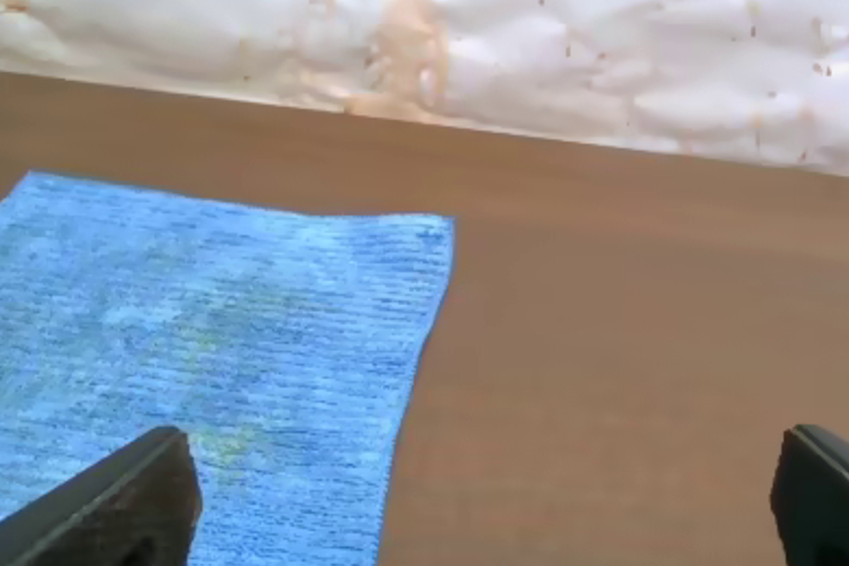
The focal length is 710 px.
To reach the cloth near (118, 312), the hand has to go left.
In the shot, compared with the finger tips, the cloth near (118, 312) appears higher.
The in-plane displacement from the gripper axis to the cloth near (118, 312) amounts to 0.199 m left and 0.139 m down.
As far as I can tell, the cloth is 0.368 m from the camera.
